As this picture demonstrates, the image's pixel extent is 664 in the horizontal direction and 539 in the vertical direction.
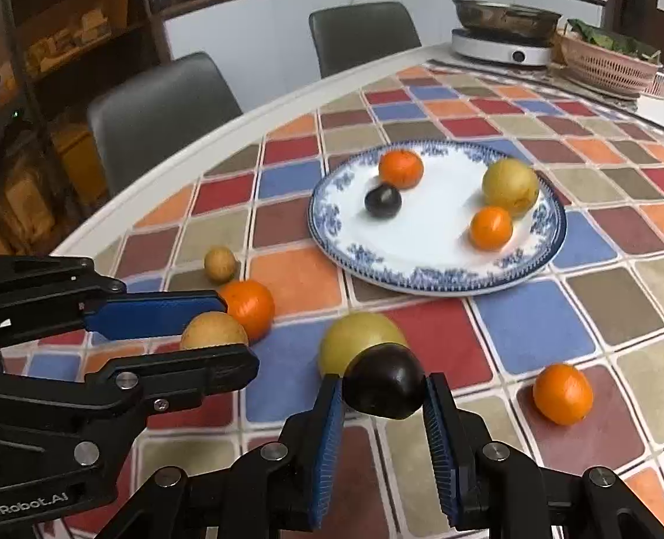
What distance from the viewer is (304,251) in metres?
0.283

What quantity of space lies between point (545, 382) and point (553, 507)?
120mm

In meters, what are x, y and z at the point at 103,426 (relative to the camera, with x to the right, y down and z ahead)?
(-0.060, 0.038, 0.072)

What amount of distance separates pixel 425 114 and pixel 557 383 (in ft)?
1.346

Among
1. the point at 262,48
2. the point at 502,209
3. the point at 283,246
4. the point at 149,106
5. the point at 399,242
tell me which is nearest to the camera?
the point at 502,209

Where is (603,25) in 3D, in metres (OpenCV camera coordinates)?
(1.246, -1.240, 1.068)

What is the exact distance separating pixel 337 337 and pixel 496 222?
143 millimetres

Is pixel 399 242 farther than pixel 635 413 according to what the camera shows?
Yes

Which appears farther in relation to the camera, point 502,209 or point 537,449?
point 502,209

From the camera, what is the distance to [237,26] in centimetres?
90.3

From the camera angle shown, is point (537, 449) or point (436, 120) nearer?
point (537, 449)

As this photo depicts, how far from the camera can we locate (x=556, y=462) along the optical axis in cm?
13.9

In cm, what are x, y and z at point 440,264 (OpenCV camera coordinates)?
(7.5, -0.4, 24.4)

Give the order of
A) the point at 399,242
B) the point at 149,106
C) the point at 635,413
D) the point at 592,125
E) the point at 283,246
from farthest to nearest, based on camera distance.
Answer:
1. the point at 149,106
2. the point at 592,125
3. the point at 283,246
4. the point at 399,242
5. the point at 635,413

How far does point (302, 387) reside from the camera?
0.201 m

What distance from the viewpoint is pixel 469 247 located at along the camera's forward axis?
254 millimetres

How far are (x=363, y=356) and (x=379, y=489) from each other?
0.089 metres

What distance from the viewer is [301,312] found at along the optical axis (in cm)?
24.1

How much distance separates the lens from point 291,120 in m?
0.498

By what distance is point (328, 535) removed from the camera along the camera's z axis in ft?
0.456

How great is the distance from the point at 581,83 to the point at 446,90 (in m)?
0.330

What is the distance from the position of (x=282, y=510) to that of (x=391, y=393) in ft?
0.173

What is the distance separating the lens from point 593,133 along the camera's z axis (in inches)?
15.14
